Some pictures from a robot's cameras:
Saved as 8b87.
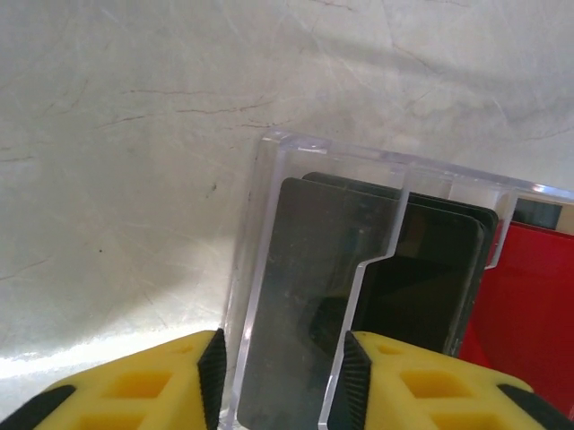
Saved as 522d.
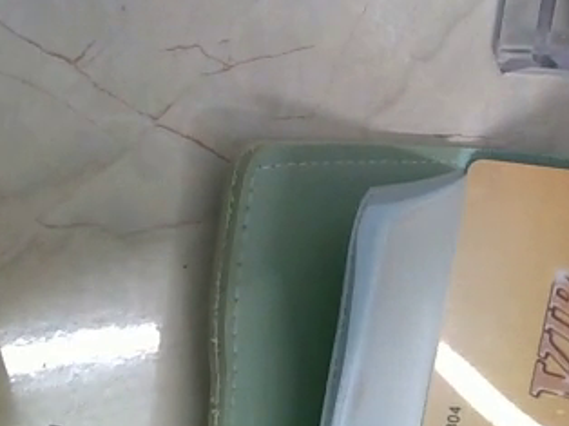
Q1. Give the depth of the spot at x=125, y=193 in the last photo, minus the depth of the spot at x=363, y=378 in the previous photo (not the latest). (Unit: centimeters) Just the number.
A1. 2.9

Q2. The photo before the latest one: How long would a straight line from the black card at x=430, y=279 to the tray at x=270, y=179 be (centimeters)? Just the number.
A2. 5.7

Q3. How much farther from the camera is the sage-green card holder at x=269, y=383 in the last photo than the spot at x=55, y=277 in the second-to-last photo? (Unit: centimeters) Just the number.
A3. 3.2

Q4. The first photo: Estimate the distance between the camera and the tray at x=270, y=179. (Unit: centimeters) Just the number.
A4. 11.5

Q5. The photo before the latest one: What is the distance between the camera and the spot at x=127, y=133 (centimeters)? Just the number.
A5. 9.2

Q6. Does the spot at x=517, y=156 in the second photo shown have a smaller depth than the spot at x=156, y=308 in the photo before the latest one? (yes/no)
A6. No

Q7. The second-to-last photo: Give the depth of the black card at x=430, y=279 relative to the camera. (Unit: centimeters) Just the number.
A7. 9.9

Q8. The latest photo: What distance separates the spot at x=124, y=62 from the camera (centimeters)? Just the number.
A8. 9.7

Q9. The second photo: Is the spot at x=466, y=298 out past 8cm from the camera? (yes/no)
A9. Yes

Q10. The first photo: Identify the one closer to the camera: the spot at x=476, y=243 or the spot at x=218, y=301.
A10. spot at x=476, y=243

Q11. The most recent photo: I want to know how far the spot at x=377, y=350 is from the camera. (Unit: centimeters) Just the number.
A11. 12.0

